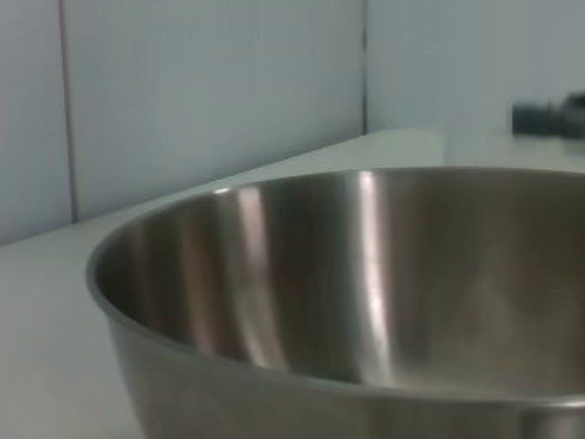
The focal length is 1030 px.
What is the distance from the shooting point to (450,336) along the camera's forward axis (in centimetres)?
40.5

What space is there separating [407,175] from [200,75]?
0.402 m

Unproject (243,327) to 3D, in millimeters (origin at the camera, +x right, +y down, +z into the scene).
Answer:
(-18, 40, 385)

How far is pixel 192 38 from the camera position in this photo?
771 mm

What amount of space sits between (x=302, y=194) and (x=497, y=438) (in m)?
0.196

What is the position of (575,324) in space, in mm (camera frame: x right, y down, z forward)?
(100, 37, 383)

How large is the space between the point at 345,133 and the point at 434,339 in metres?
0.576

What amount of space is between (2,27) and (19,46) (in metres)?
0.018

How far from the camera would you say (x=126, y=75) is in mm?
720

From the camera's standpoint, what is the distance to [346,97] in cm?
96.1

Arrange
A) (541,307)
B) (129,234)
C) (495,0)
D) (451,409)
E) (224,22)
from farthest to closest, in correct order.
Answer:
(495,0)
(224,22)
(541,307)
(129,234)
(451,409)

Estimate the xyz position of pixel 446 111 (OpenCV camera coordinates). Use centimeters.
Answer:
(13.9, -9.9, 95.3)

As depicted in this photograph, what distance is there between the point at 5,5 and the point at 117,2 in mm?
97

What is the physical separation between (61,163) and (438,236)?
35.1 cm

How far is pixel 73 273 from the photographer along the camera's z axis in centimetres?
59.1

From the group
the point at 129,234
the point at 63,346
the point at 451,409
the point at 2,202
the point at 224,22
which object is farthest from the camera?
the point at 224,22

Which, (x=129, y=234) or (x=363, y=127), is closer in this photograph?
(x=129, y=234)

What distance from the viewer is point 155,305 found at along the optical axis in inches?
13.60

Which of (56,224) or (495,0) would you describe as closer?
(56,224)

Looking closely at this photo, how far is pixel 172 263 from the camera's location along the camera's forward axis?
1.187 ft

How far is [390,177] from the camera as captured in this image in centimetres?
41.2

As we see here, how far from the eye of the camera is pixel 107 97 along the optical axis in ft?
2.322

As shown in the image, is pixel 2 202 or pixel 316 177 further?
pixel 2 202
